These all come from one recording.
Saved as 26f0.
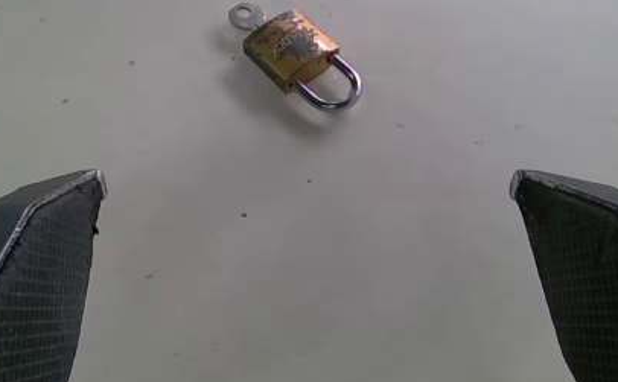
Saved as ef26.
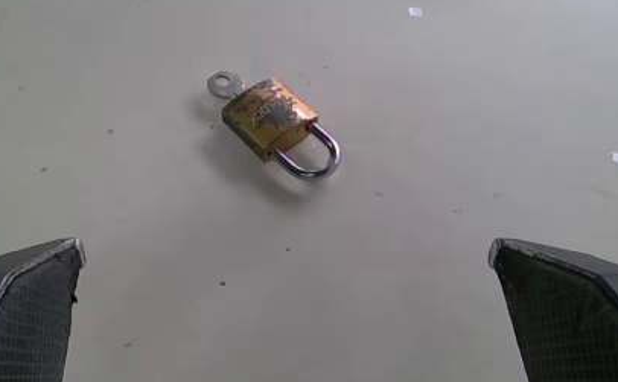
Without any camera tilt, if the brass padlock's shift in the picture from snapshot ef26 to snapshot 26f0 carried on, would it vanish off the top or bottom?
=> top
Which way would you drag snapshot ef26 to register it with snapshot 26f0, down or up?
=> up
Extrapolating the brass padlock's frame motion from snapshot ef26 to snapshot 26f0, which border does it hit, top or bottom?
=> top
